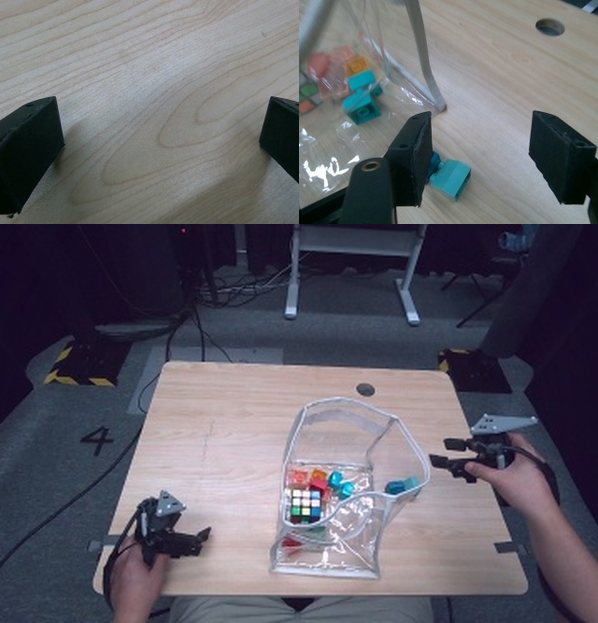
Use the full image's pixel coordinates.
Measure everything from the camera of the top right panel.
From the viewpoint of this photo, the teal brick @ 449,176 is 18.8 cm away.
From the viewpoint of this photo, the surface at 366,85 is 25.4 cm away.
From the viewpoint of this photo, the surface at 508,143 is 23.2 cm away.
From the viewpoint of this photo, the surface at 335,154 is 24.2 cm away.
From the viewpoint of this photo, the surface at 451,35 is 33.9 cm away.
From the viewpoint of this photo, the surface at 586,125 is 23.6 cm away.
